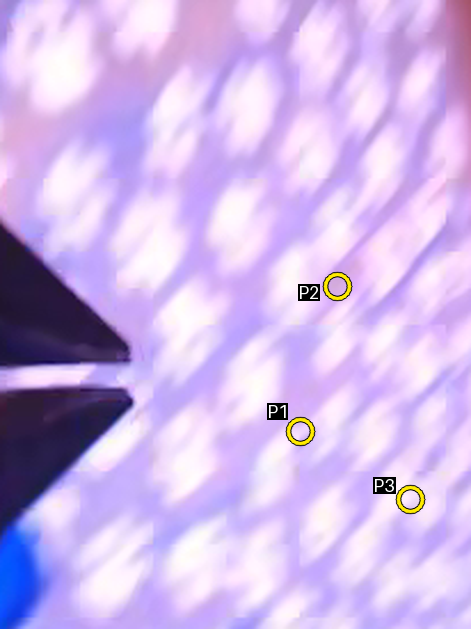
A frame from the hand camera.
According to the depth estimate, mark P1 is 43.2 cm from the camera.
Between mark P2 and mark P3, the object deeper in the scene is mark P3.
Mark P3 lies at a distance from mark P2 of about 13.7 cm.
